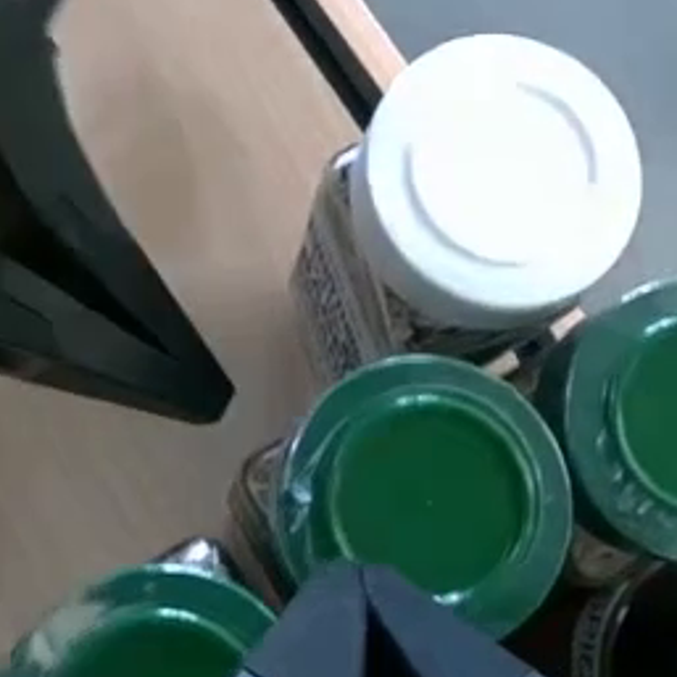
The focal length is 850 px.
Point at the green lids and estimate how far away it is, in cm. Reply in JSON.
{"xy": [425, 488], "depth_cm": 12.4}
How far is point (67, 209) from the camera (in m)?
0.141
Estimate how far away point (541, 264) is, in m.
0.130
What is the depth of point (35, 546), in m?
0.223
